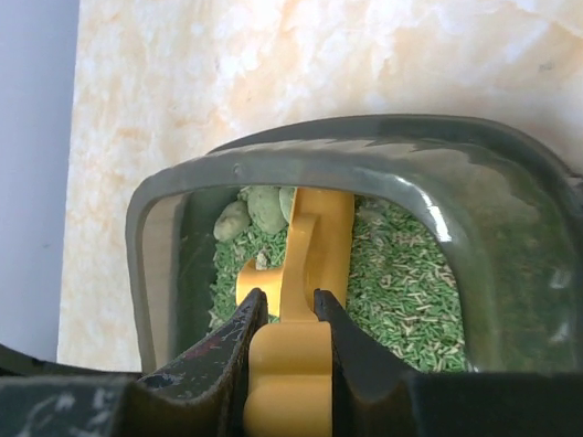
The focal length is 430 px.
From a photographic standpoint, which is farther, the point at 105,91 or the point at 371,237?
the point at 105,91

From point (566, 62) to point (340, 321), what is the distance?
184mm

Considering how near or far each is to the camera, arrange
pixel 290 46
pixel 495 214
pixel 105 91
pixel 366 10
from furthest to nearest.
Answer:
pixel 105 91 > pixel 290 46 > pixel 366 10 > pixel 495 214

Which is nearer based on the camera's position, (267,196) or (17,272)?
(267,196)

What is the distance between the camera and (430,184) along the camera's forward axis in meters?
0.132

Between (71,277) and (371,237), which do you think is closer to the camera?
(371,237)

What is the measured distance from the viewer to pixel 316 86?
1.005ft

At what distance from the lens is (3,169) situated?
22.93 inches

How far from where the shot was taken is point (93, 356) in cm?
53.8

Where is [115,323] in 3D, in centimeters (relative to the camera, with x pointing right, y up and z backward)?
(-20.3, -12.2, -49.9)

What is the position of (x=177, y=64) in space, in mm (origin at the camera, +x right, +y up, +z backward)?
(-108, 145, -417)

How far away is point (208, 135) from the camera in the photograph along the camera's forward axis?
0.386 metres

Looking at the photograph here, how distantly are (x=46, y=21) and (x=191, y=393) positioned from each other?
2.199ft

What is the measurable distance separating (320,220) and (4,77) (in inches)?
22.03

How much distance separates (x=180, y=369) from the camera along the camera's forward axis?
80mm

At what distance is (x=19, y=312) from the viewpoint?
2.056 feet

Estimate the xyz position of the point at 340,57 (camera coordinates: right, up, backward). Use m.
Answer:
(0.033, 0.107, -0.293)

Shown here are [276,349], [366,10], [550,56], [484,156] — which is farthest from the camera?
[366,10]

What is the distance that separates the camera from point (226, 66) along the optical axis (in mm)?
369

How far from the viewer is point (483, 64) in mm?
231

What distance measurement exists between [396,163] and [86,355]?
544mm

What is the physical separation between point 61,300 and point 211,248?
392mm

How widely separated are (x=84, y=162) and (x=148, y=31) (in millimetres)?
192
